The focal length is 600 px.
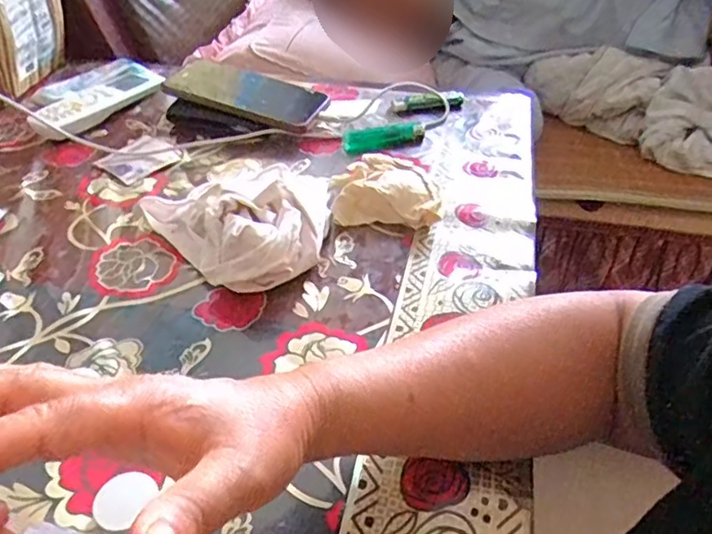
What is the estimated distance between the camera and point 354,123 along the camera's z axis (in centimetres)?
64.5

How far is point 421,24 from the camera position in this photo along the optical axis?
39.11 inches

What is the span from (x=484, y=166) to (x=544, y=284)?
1.292 ft

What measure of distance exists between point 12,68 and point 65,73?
10.0cm

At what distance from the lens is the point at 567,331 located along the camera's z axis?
0.325 m

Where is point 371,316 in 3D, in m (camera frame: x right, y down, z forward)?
(0.011, 0.036, 0.440)

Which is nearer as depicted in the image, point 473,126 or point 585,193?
point 473,126

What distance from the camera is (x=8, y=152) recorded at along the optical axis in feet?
1.994

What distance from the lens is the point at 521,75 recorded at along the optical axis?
1.014 metres

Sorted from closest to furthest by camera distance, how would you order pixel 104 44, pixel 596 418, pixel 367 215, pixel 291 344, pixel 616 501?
pixel 596 418, pixel 291 344, pixel 367 215, pixel 616 501, pixel 104 44

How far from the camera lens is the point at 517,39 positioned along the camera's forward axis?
3.263 ft

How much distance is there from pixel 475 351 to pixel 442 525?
9.5cm

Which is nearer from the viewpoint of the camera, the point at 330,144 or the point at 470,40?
the point at 330,144

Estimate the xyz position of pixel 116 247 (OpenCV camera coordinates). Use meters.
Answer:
(-0.199, -0.016, 0.495)

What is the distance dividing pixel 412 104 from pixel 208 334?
0.373m

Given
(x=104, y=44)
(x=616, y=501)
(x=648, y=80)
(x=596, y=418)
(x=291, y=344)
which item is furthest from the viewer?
(x=648, y=80)

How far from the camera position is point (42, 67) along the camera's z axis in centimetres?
72.0

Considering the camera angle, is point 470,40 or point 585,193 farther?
point 470,40

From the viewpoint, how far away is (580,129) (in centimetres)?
100.0

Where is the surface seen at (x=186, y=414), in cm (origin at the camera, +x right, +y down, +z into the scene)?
(-6.3, 5.5, 22.3)

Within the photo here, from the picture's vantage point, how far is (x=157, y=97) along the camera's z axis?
0.683 meters

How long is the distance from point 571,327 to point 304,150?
1.229 ft

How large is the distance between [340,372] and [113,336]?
21.5 cm
